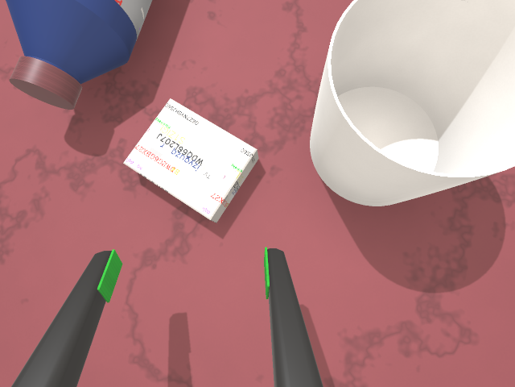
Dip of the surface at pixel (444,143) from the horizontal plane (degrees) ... 87°
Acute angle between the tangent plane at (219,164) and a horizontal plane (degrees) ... 0°
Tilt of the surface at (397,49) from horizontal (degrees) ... 88°
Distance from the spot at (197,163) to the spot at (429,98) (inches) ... 5.4 inches
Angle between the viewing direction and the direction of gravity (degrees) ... 12°
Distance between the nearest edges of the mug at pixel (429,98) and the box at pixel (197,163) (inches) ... 1.2 inches
